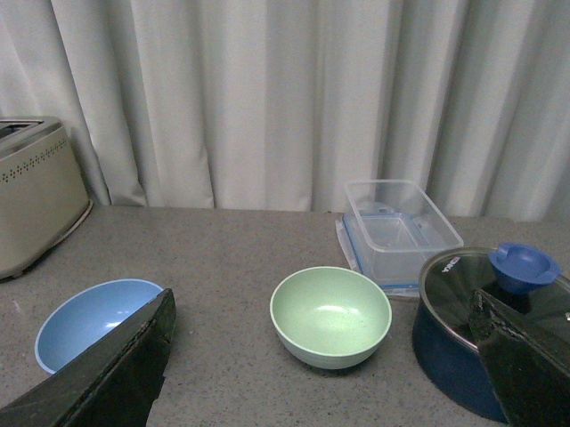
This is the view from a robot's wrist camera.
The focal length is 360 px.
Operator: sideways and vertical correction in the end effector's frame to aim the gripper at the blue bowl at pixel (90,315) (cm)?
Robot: left: 24.2; down: 24.1
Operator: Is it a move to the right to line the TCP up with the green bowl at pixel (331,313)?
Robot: yes
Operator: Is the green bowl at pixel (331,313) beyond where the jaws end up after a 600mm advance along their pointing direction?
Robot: no
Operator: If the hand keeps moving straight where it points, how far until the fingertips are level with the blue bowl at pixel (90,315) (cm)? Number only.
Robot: 22.9
